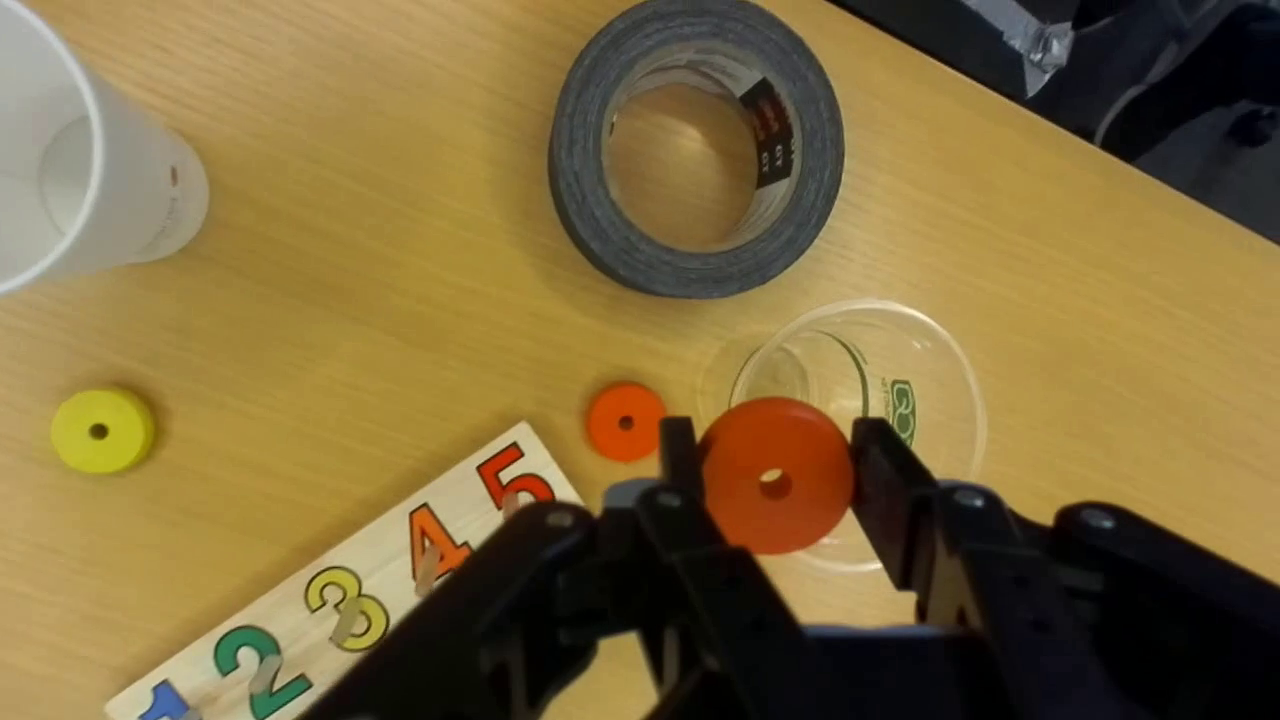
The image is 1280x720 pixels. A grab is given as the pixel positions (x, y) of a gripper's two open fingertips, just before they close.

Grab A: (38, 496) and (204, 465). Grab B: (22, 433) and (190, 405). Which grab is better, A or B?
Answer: B

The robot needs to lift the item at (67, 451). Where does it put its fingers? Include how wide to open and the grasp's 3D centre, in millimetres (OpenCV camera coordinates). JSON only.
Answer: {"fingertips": [[84, 364], [136, 492]], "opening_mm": 58, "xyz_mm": [-226, 27, 312]}

